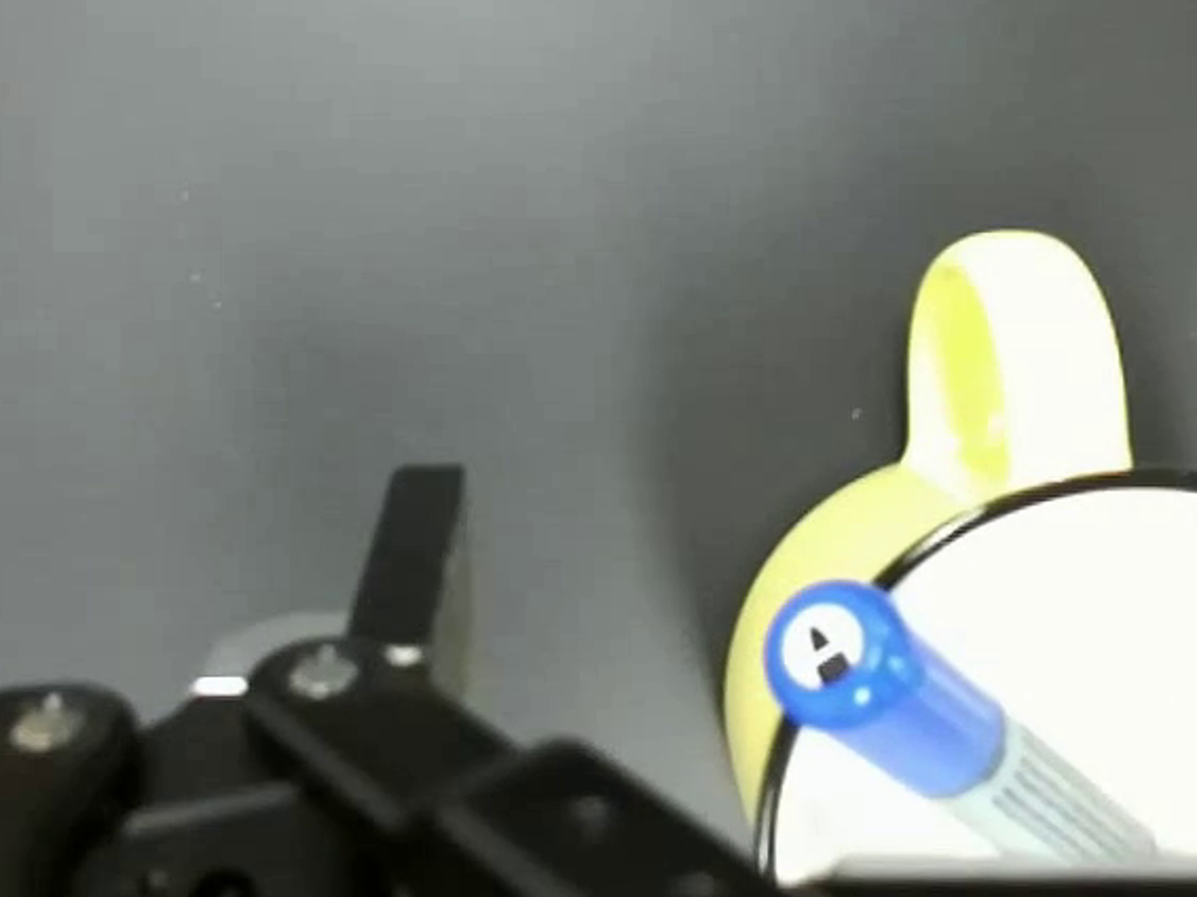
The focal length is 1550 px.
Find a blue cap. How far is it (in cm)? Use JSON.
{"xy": [861, 682], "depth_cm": 18.4}
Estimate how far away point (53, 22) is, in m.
0.276
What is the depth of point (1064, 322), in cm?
21.8
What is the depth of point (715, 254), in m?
0.281
